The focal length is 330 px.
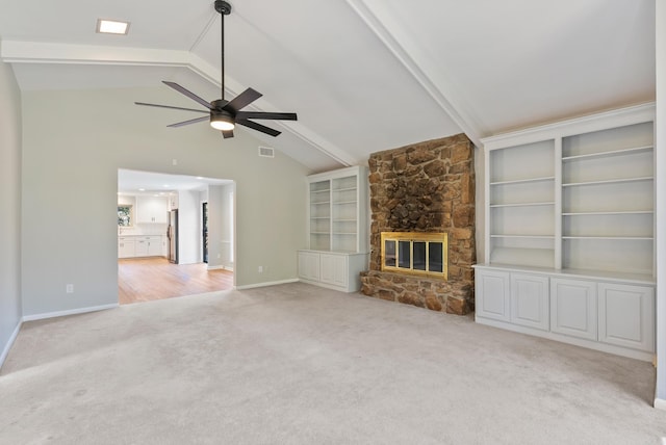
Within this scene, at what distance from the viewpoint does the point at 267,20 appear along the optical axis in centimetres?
388

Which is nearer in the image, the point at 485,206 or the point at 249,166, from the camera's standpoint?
the point at 485,206

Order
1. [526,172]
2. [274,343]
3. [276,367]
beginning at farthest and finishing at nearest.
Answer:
1. [526,172]
2. [274,343]
3. [276,367]

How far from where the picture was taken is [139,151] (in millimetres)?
5586

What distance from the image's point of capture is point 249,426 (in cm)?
220

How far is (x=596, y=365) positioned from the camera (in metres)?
3.12

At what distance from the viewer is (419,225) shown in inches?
218

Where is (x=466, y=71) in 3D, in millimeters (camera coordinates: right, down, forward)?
(1574, -1783, 3879)

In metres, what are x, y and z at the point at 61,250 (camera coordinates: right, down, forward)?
(-4.04, 0.41, 4.91)

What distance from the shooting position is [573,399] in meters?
2.51

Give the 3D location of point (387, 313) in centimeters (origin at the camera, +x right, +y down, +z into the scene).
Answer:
(82, 136, 493)

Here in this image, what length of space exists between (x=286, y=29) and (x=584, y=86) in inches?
137

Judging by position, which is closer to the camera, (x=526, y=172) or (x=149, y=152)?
(x=526, y=172)

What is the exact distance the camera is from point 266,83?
5164 mm

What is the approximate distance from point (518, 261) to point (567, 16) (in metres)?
2.93

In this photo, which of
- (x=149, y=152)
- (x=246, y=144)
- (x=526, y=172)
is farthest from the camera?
(x=246, y=144)

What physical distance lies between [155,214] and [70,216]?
27.1 feet

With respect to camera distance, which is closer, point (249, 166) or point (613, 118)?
point (613, 118)

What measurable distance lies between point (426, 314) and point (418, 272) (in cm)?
94

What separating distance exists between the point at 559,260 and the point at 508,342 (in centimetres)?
122

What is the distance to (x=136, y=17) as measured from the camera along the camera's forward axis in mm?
3676

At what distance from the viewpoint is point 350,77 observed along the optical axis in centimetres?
455

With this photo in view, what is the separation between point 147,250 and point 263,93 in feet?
32.0
